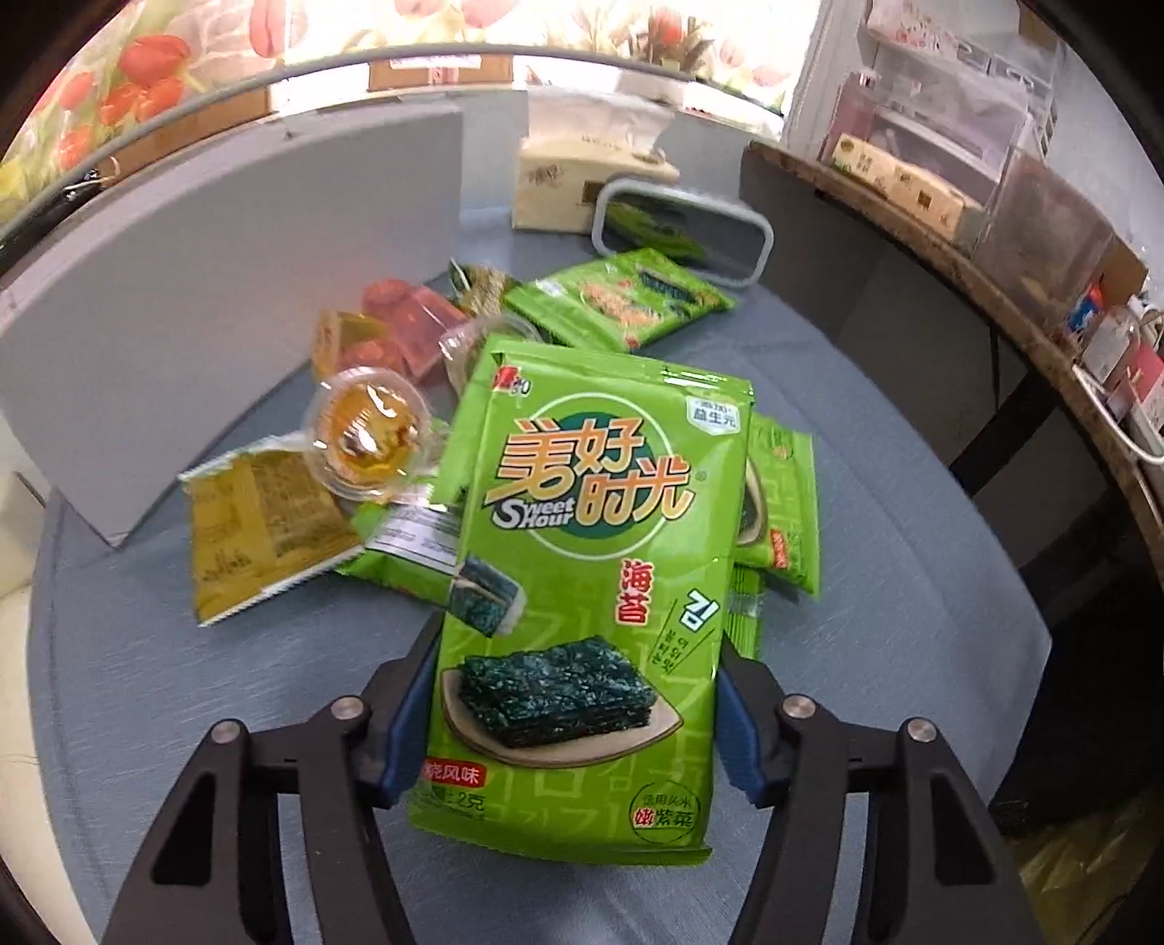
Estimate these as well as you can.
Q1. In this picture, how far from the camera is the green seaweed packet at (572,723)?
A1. Roughly 3.5 inches

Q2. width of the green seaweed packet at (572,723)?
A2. Roughly 2.5 inches

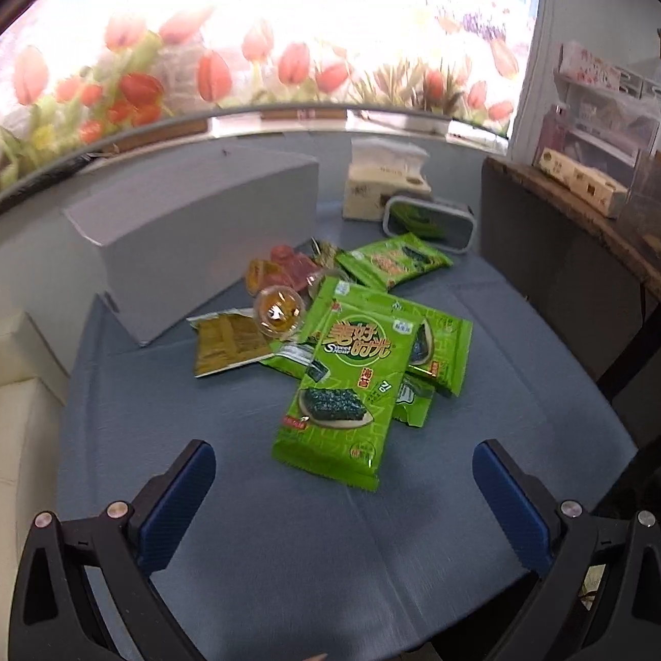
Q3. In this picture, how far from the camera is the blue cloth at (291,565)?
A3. Roughly 6.6 inches

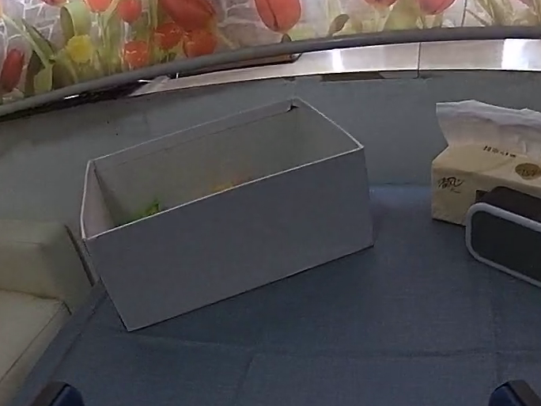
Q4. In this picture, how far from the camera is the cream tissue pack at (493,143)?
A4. Roughly 19.2 inches

